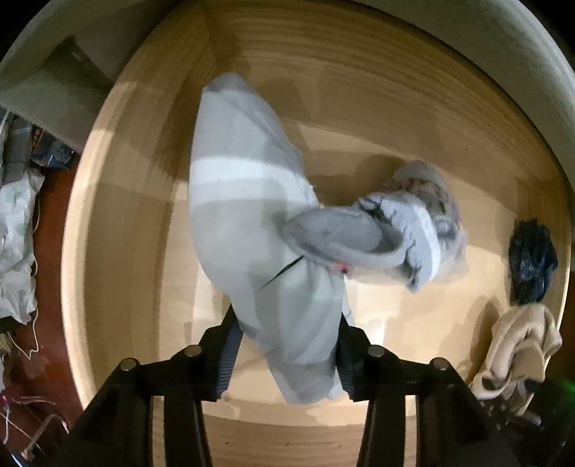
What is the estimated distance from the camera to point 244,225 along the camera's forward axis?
86 millimetres

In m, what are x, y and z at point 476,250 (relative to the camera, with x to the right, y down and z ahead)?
(0.176, 0.013, 0.155)

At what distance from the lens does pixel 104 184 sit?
0.228ft

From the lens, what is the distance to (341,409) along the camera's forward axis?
0.137 metres

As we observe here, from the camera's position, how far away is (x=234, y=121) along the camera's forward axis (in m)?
0.086

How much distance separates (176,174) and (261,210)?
0.087 metres

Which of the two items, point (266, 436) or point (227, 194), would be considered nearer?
point (227, 194)

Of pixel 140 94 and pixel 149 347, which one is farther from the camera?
pixel 149 347

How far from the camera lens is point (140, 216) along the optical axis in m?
0.103

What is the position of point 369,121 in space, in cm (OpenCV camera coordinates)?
(6.3, -8.7, 15.0)

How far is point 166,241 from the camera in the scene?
134mm

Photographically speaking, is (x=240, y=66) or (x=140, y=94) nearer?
(x=140, y=94)

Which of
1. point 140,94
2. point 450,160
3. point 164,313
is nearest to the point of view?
point 140,94

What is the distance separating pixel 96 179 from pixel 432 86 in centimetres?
22.0

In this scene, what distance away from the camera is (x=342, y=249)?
7.9 cm

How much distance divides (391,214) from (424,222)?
0.057ft

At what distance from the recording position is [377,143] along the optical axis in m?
0.150

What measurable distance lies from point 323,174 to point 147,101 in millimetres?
115

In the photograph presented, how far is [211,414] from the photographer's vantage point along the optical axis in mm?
129

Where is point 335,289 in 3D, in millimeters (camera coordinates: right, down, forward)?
(20, 23, 90)

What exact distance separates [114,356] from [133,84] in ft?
0.442

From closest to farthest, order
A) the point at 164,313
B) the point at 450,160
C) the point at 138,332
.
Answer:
1. the point at 138,332
2. the point at 164,313
3. the point at 450,160

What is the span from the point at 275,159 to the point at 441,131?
172 millimetres
